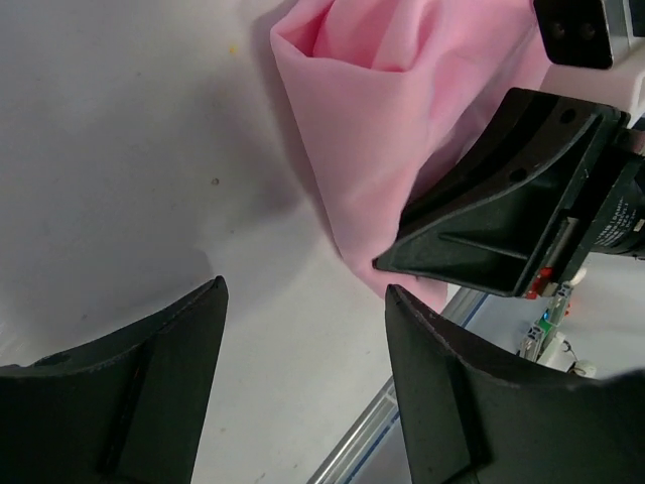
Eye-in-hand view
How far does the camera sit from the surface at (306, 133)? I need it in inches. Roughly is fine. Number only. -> 6
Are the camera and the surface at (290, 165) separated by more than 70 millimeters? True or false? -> True.
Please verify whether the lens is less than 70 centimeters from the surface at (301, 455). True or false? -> True.
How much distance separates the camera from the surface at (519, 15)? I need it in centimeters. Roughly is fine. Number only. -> 20
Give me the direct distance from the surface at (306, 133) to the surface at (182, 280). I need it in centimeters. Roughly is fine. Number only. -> 7
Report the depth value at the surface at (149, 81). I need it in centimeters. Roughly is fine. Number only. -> 11
